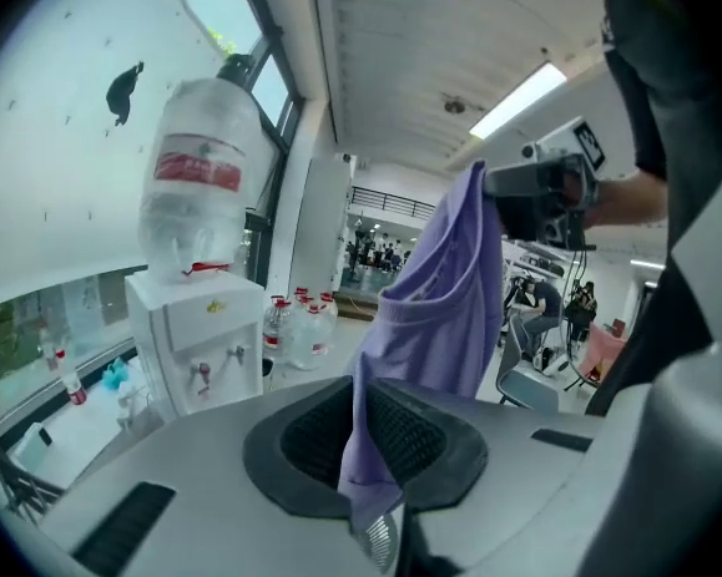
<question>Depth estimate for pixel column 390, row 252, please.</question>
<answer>580.2 centimeters</answer>
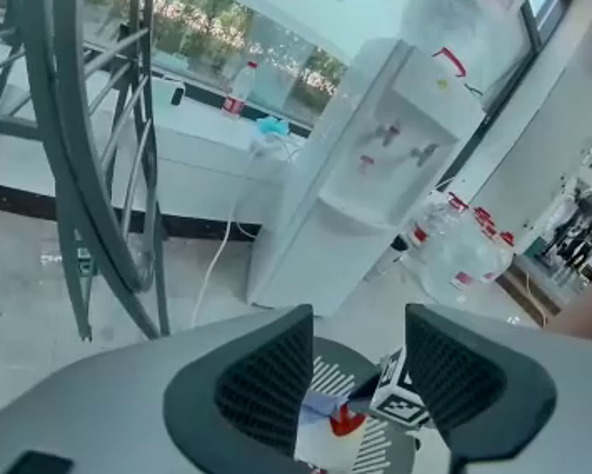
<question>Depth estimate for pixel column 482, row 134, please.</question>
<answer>150.6 centimeters</answer>
